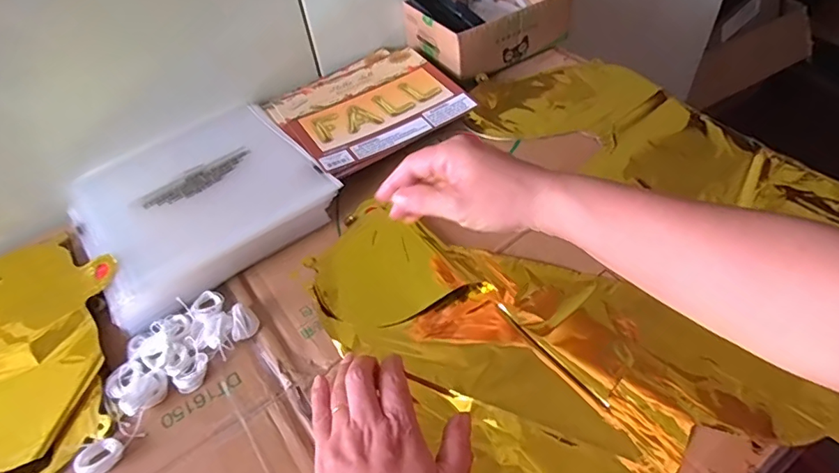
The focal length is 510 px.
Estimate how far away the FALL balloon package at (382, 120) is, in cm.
59.8
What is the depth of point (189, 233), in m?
0.505
